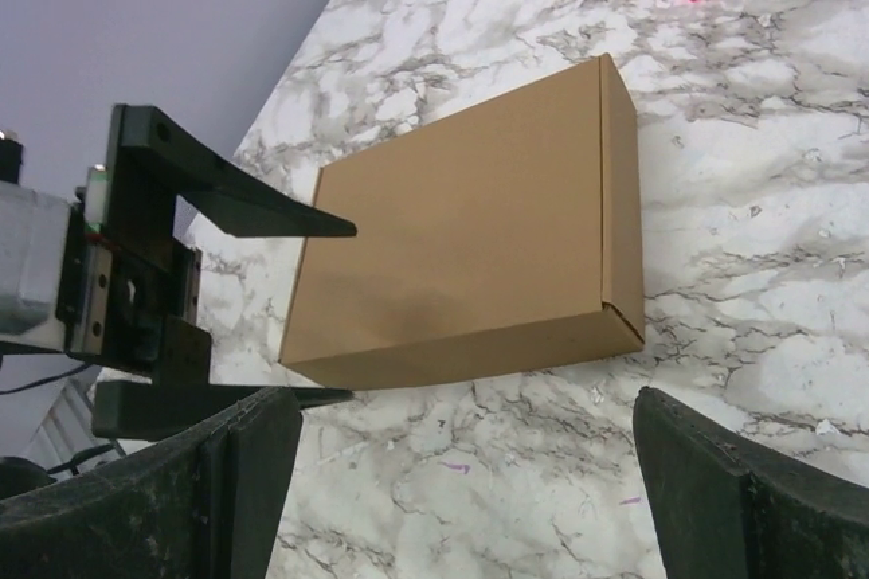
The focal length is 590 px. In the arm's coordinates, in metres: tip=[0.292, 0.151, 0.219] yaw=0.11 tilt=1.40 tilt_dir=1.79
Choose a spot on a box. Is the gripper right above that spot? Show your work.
Box: pixel (482, 282)
Where the gripper would land: (676, 522)
Offset right in the image ≈ -0.077 m
Offset up in the image ≈ 0.137 m
Image right, in the arm's axes = (cos(yaw), sin(yaw)) = (cos(0.11), sin(0.11)) = (0.994, 0.110)
Image up, in the arm's axes = (-sin(yaw), cos(yaw)) = (-0.110, 0.994)
Move = offset right × image right + offset up × image up = -0.077 × (0.994, 0.110) + 0.137 × (-0.110, 0.994) = (-0.092, 0.128) m
New position = tip + move = (0.292, 0.151) + (-0.092, 0.128) = (0.200, 0.279) m
Length of the move = √((-0.092)² + 0.128²) = 0.158 m
Lined up (within 0.02 m)? 0.158 ≥ 0.02, so no
